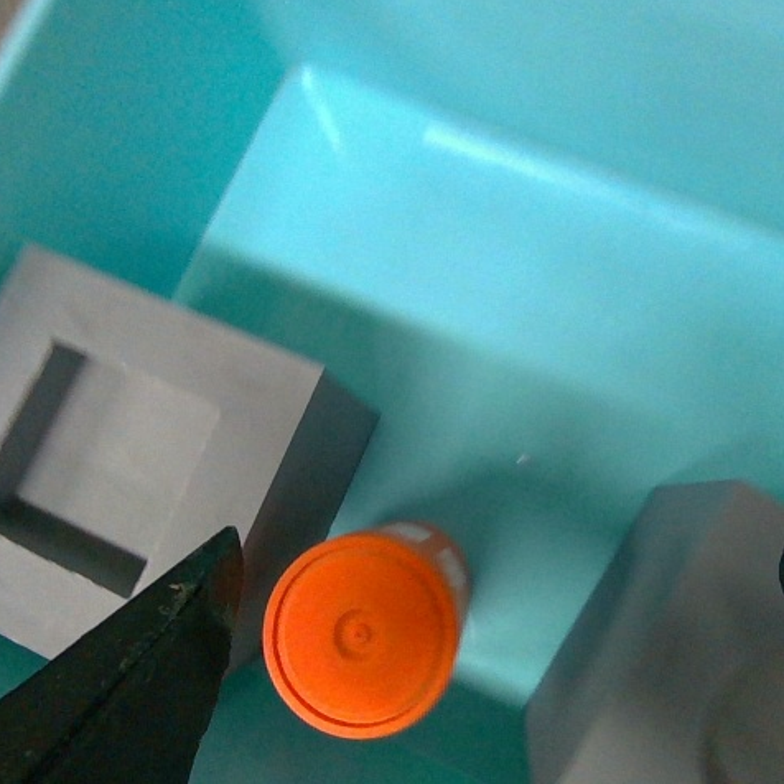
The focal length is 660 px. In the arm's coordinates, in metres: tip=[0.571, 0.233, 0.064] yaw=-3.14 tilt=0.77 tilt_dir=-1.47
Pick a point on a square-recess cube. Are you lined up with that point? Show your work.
Square-recess cube: at (112, 465)
Spot straight below the gripper: (499, 550)
Gap right in the image ≈ -0.103 m
Gap up in the image ≈ 0.020 m
Image right, in the arm's axes = (cos(yaw), sin(yaw)) = (cos(-3.14), sin(-3.14)) = (-1.000, -0.002)
Image up, in the arm's axes = (-sin(yaw), cos(yaw)) = (0.002, -1.000)
Move = gap right · image right + gap up · image up = -0.103 · (-1.000, -0.002) + 0.020 · (0.002, -1.000) = (0.103, -0.020) m
Goal = tip + move = (0.571, 0.233) + (0.103, -0.020) = (0.674, 0.213) m
Length of the move = √(0.103² + (-0.020)²) = 0.105 m
Lined up (within 0.02 m)? 0.105 ≥ 0.02, so no
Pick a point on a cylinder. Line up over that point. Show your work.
Cylinder: at (363, 633)
Spot straight below the gripper: (499, 550)
Gap right in the image ≈ -0.031 m
Gap up in the image ≈ -0.019 m
Image right, in the arm's axes = (cos(yaw), sin(yaw)) = (cos(-3.14), sin(-3.14)) = (-1.000, -0.002)
Image up, in the arm's axes = (-sin(yaw), cos(yaw)) = (0.002, -1.000)
Move = gap right · image right + gap up · image up = -0.031 · (-1.000, -0.002) + (-0.019) · (0.002, -1.000) = (0.031, 0.019) m
Goal = tip + move = (0.571, 0.233) + (0.031, 0.019) = (0.602, 0.252) m
Length of the move = √(0.031² + 0.019²) = 0.036 m
Lined up already (within 0.02 m)? 0.036 ≥ 0.02, so no
